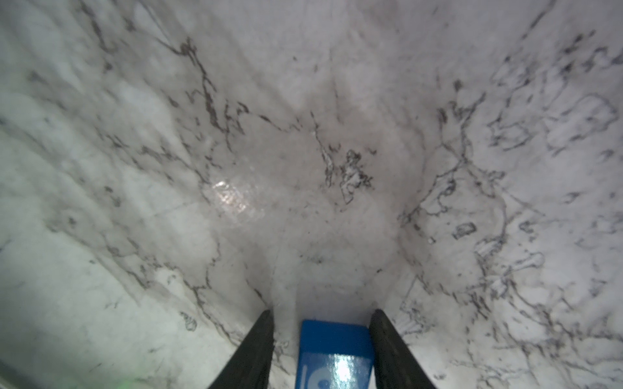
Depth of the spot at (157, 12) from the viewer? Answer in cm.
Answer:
7.1 centimetres.
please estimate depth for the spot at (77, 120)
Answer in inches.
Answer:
3.1 inches.
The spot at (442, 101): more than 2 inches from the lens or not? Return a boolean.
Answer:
True
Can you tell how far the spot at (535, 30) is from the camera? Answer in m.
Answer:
0.071 metres.
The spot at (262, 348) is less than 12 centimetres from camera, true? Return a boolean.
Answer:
True
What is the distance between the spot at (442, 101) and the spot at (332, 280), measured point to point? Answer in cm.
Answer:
7.7 centimetres.
